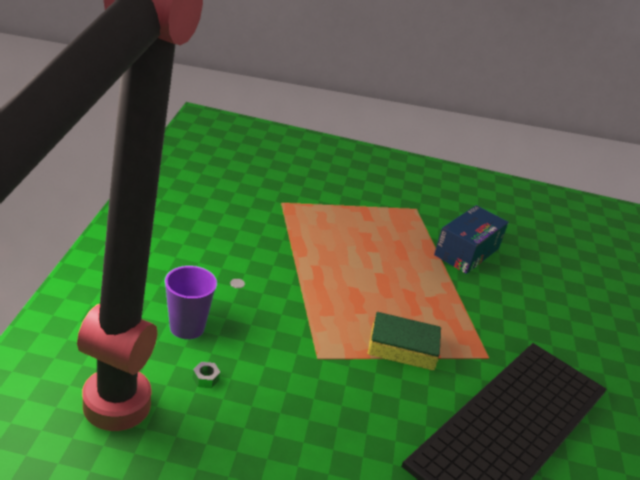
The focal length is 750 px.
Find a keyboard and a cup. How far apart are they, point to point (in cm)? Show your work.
Keyboard: pixel (509, 423), depth ≈ 105.3 cm
Cup: pixel (186, 308), depth ≈ 106.3 cm
Offset in the image plane ≈ 47.9 cm
Depth offset = 106.3 - 105.3 = 1.0 cm
Total distance = √(offset in the image plane² + depth offset²) = √(47.9² + 1.0²) = 47.9 cm
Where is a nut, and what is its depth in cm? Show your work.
Position in the image: (206, 379)
Edge pixels: (193, 375), (219, 375)
Span in pixels = 219 - 193 = 26 px
Actual span ≈ 3.5 cm
Depth = focal length × actual span / span in pixels = 750 × 3.5 / 26 = 101.0 cm
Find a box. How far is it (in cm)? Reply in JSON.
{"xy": [470, 238], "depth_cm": 133.9}
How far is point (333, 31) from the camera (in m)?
3.97
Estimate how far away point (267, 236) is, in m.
1.36
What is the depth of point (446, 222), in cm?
149.6
